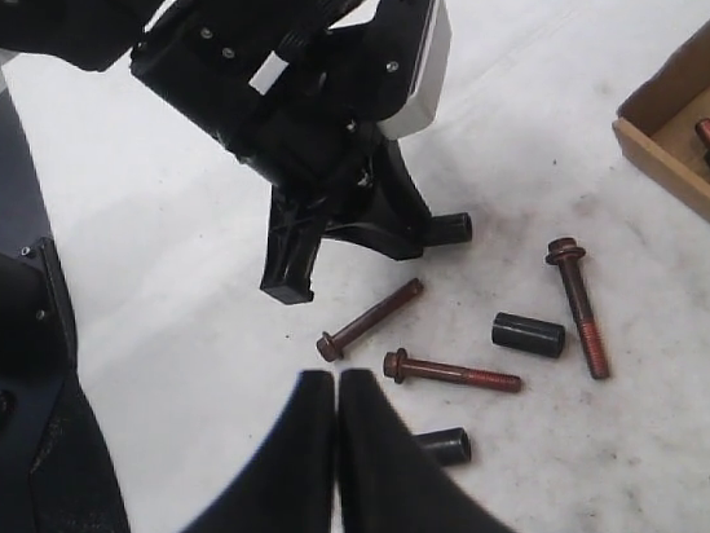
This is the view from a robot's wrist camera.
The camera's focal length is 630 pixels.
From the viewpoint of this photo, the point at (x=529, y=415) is 332 millimetres away.
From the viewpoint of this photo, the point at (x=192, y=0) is 227 millimetres away.
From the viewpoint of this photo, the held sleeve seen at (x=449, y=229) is 370 millimetres away.
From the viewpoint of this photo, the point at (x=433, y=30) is 247 millimetres away.
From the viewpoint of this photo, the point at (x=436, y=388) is 358 millimetres away.
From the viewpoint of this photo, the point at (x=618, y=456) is 310 millimetres away.
